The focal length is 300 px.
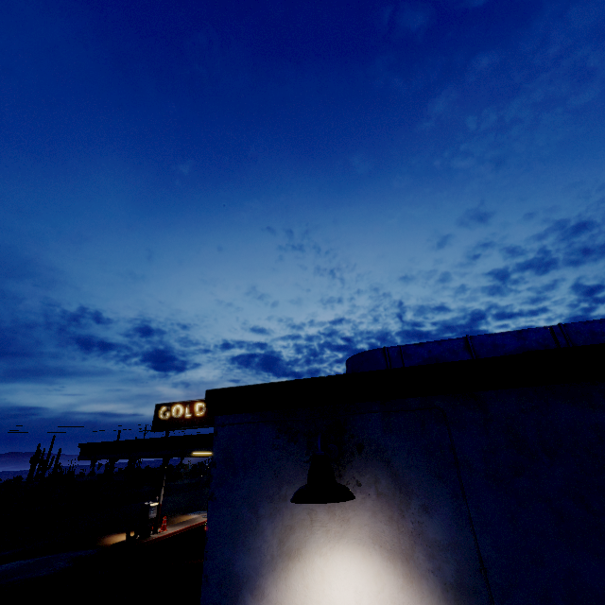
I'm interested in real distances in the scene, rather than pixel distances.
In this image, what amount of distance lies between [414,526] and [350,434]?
792mm

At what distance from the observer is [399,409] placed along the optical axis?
8.80ft

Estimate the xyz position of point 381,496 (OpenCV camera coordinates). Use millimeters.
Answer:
(643, 1582, 2463)

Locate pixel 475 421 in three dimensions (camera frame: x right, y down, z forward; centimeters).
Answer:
(143, 98, 251)

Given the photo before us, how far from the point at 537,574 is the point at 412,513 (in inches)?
32.0

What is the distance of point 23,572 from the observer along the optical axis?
1214 centimetres

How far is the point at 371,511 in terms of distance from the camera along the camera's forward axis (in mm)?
2438

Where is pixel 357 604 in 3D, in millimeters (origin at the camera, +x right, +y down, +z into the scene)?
(406, 2219, 2223)

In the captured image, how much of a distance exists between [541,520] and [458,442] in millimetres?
666

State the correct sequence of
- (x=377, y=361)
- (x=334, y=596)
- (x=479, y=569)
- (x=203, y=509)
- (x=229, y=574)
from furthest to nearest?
(x=203, y=509), (x=377, y=361), (x=229, y=574), (x=334, y=596), (x=479, y=569)

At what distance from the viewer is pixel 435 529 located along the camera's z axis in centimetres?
228

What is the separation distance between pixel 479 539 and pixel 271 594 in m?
1.65

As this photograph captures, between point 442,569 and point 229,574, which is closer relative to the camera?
point 442,569

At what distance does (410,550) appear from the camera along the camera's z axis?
89.4 inches

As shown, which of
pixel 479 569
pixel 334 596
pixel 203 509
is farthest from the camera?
pixel 203 509

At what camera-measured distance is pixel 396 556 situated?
2279mm

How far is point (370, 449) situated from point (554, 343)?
8.45ft

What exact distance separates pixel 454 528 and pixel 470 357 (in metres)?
1.94

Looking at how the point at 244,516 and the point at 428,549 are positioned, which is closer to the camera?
the point at 428,549

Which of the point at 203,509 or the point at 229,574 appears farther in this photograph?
the point at 203,509

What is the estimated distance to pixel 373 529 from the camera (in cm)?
238

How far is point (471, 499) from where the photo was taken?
2303mm

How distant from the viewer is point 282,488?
269 cm
